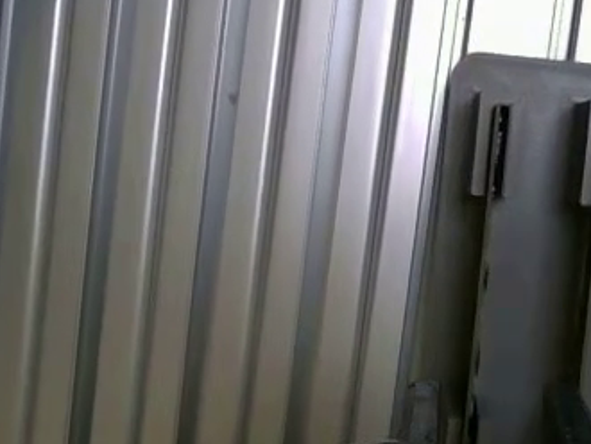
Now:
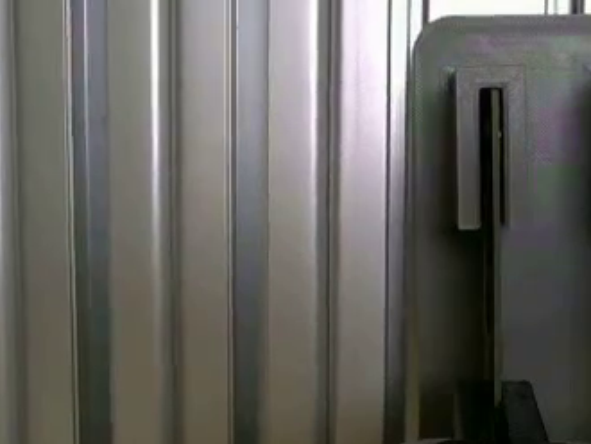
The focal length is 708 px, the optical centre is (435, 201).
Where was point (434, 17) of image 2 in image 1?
[470, 50]
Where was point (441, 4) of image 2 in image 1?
[476, 43]
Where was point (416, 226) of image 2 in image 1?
[441, 192]
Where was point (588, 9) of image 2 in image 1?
[576, 57]
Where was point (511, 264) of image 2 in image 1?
[503, 225]
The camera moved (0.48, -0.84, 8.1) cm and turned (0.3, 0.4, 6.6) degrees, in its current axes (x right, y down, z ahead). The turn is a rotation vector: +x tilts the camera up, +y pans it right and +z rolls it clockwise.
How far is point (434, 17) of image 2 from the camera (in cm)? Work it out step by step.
In image 1: (470, 50)
Lens distortion: small
Corrected for the turn = (470, 50) rotated by (-0.3, -0.4, -6.6) degrees = (448, 51)
Parallax in y = 51 - 17 = 34 px
Pixels from centre = 51 - 201 = -150 px
Depth = (focal length * move down - pixels from centre * move ahead) / parallax = (708 * (-0.84) - (-150) * 8.1) / 34 = (-594.72 - (-1215)) / 34 = 620.28 / 34 = 18.2 cm
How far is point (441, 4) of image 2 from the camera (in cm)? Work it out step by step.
In image 1: (476, 43)
Lens distortion: small
Corrected for the turn = (476, 43) rotated by (-0.3, -0.4, -6.6) degrees = (453, 44)
Parallax in y = 44 - 4 = 40 px
Pixels from centre = 44 - 201 = -157 px
Depth = (focal length * move down - pixels from centre * move ahead) / parallax = (708 * (-0.84) - (-157) * 8.1) / 40 = (-594.72 - (-1271.7)) / 40 = 676.98 / 40 = 16.9 cm
